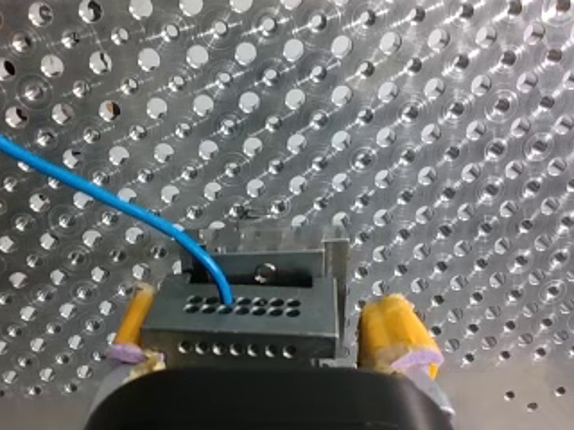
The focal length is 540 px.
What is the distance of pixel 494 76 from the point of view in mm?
240

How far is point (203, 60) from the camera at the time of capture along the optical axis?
8.89 inches

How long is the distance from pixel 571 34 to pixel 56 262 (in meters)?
0.251

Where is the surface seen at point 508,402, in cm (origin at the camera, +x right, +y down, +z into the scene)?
(13.0, 11.1, 32.3)

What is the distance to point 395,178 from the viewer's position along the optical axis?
0.833 feet

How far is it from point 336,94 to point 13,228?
0.527 ft

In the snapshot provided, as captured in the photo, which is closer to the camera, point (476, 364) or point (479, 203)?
point (479, 203)

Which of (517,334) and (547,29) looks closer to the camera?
(547,29)

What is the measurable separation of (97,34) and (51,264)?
0.111 meters

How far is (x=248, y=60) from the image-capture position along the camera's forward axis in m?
0.227

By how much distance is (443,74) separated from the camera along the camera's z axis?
0.237m

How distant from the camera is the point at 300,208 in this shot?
0.256 meters

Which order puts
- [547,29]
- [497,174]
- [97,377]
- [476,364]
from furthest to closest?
[476,364] → [97,377] → [497,174] → [547,29]

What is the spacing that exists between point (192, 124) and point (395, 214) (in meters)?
0.104

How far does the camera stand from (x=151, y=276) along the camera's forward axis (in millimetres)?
264

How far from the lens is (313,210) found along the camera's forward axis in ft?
0.842

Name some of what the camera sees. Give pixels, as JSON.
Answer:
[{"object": "blue cable", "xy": [61, 176]}]

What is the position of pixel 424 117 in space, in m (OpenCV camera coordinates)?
(0.061, -0.043, 0.244)
